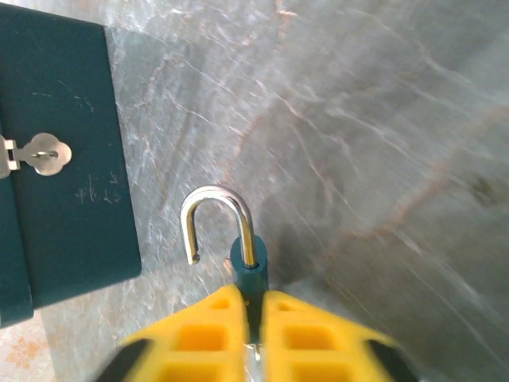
How big is the gap between the gripper tips and the padlock at x=249, y=274? Answer in m. Leave out the unit. 0.011
